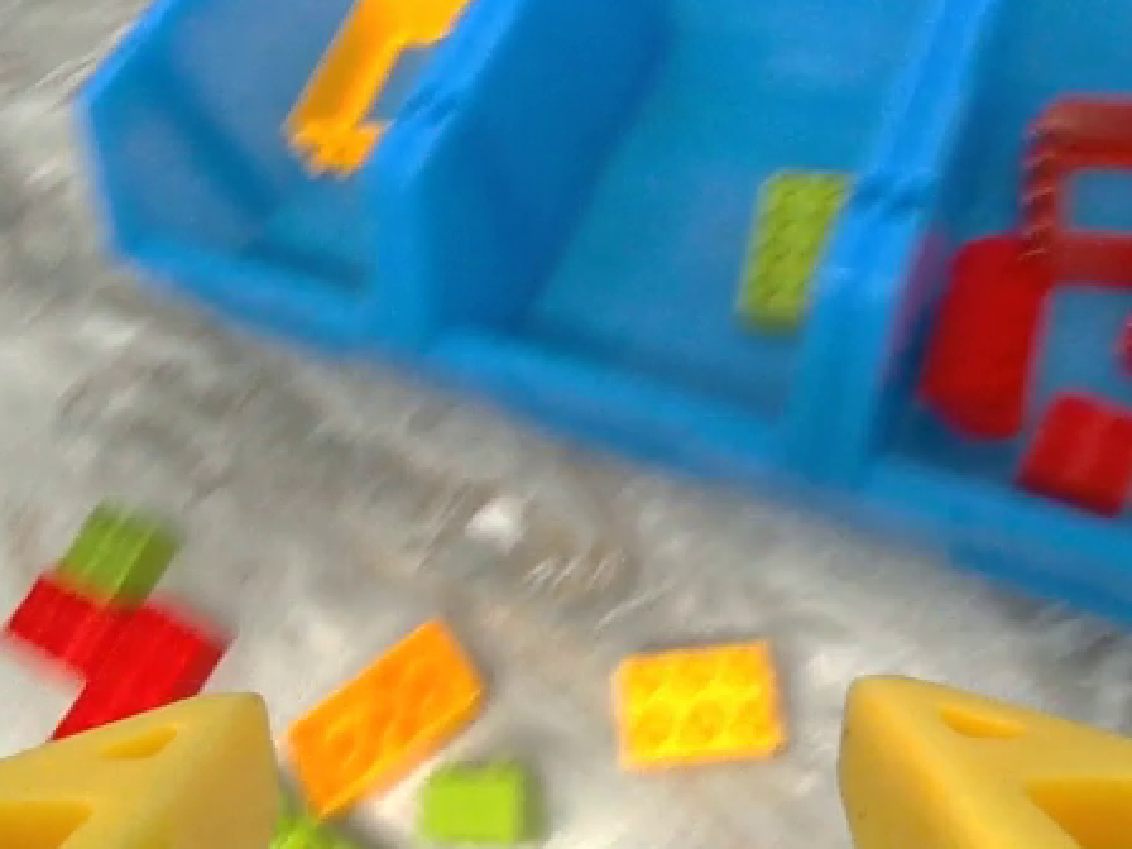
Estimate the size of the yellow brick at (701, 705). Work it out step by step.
Real size ≈ 5.1 cm
Endpoints: (616, 714), (779, 698)
Apparent size = √((779 - 616)² + (714 - 698)²) = 164 px
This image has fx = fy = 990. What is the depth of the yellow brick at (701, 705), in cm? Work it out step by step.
Distance = focal length × real size / apparent size = 990 × 5.1 / 164 = 30.8 cm
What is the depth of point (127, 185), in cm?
40.4
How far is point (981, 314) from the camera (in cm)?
33.6
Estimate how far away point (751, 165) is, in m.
0.43
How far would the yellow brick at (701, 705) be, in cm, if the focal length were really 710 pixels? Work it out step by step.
Distance = focal length × real size / apparent size = 710 × 5.1 / 164 = 22.1 cm
